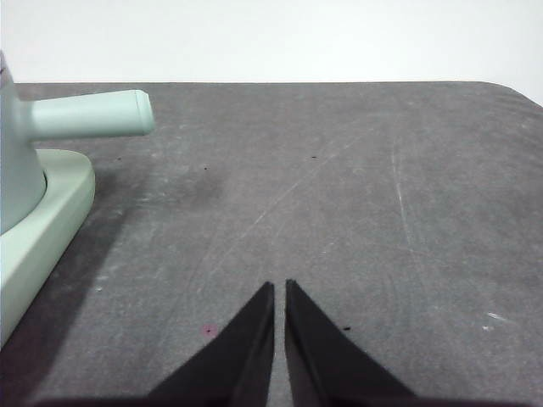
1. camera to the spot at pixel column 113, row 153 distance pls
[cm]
44.9
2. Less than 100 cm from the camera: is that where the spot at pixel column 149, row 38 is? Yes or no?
Yes.
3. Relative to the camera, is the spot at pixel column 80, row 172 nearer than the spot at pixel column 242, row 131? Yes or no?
Yes.
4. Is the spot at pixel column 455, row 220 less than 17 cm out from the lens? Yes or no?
No.
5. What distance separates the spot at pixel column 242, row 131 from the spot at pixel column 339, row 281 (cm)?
28.7
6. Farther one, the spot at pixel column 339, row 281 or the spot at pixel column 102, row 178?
spot at pixel column 102, row 178
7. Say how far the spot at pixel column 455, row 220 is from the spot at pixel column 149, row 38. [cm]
56.0
